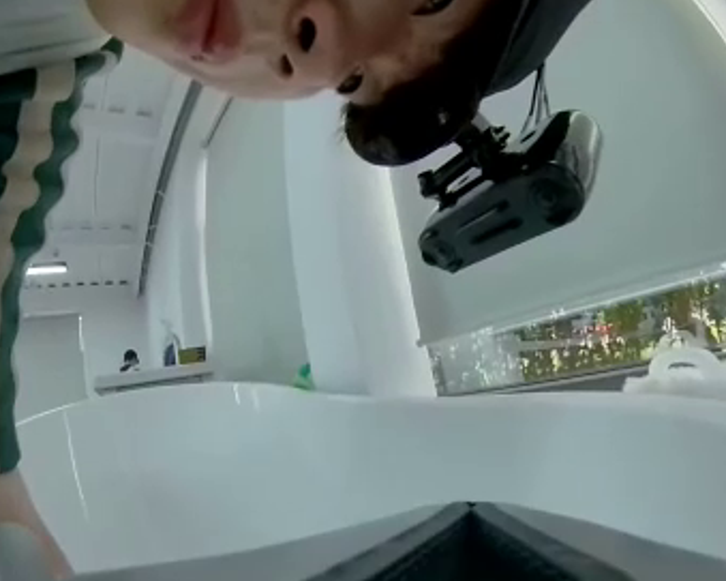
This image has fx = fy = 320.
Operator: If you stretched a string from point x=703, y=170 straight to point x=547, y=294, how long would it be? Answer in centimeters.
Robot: 29.9 cm.
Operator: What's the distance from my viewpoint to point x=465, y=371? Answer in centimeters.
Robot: 76.5 cm.
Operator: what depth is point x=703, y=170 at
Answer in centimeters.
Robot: 26.8 cm.
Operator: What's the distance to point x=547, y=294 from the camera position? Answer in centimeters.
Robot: 45.2 cm.
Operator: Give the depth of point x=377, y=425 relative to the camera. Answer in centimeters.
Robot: 39.5 cm.
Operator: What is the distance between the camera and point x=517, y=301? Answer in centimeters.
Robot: 49.5 cm.
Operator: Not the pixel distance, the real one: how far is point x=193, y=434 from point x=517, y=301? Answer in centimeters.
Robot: 73.3 cm.
